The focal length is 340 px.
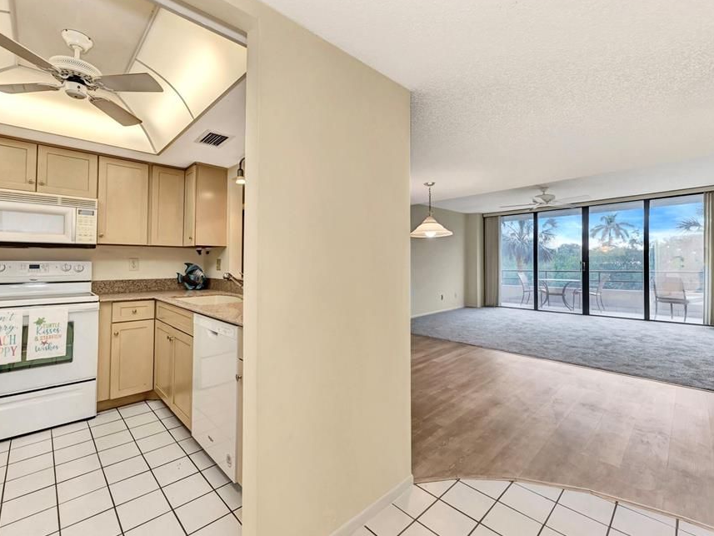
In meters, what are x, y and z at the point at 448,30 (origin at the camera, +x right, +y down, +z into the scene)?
(0.38, -1.01, 1.49)

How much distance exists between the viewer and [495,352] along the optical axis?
462 cm

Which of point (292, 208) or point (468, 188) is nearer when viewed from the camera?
point (292, 208)

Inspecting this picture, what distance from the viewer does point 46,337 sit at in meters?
2.25

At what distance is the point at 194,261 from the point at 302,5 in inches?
116

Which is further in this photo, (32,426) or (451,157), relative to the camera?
(451,157)

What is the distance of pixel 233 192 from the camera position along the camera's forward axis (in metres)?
3.29

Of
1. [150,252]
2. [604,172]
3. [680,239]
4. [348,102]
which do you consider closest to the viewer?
[348,102]

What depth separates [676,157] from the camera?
139 inches

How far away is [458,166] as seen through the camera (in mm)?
3786

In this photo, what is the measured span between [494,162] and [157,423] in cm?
391

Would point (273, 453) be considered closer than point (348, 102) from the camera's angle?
Yes

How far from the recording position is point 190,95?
2.11m

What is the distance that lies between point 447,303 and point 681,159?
5.15 m

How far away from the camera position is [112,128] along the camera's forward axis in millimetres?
2693

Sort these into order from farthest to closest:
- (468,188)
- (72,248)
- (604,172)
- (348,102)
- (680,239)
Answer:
(680,239)
(468,188)
(604,172)
(72,248)
(348,102)

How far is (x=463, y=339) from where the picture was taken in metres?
5.25

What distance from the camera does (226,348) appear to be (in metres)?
1.79

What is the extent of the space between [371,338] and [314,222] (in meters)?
0.66

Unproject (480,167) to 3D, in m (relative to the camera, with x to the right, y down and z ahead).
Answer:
(1.34, -1.10, 3.87)

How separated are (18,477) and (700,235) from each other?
9220 mm

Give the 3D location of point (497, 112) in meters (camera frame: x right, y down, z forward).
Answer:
(0.95, -1.06, 2.40)

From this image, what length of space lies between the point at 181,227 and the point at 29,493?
225 centimetres
